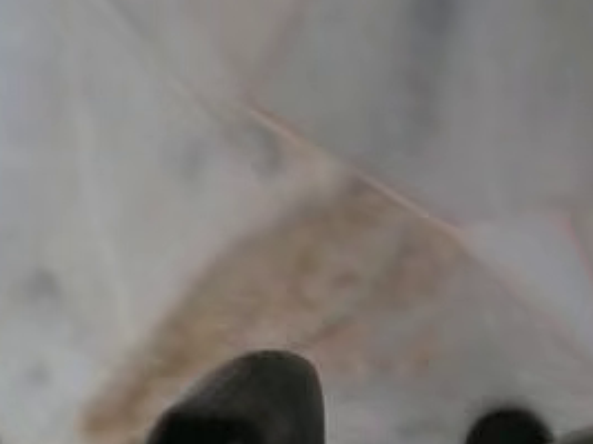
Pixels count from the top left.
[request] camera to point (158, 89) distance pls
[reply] About 681 millimeters.
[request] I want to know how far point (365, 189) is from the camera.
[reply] About 652 millimeters.
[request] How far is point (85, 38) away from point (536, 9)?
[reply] About 324 millimeters.
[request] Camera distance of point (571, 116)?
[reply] About 637 millimeters.
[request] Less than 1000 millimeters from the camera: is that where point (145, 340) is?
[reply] Yes.
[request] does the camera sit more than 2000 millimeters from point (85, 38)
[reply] No.
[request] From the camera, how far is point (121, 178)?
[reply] About 679 millimeters.
